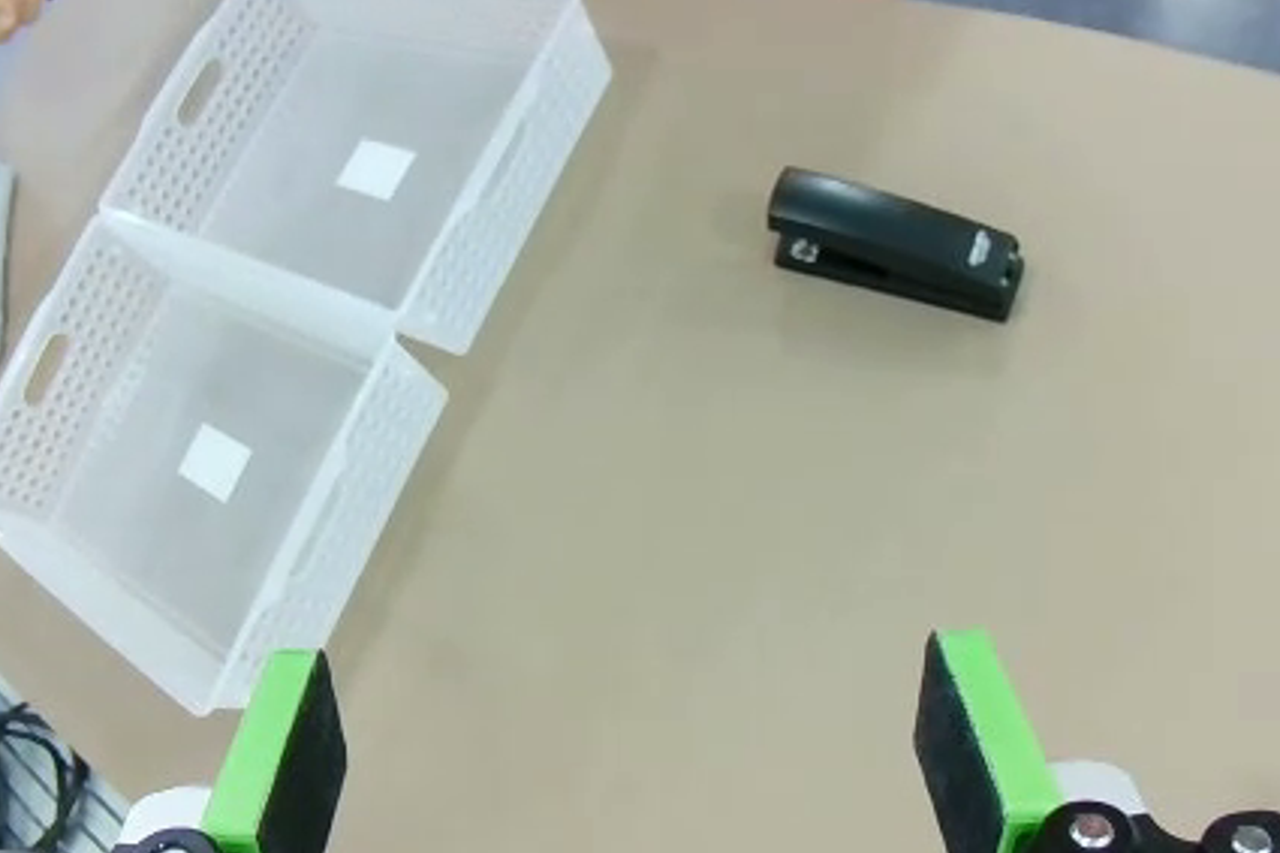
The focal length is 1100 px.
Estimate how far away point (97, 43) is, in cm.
89.7
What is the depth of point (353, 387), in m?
0.612
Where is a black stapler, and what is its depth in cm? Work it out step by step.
Location: (841, 230)
Edges: (768, 212), (1022, 276)
Apparent size = √((1022 - 768)² + (276 - 212)²) = 262 px
True size ≈ 11.8 cm
Depth = focal length · true size / apparent size = 1100 · 11.8 / 262 = 49.5 cm
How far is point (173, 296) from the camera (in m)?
0.706
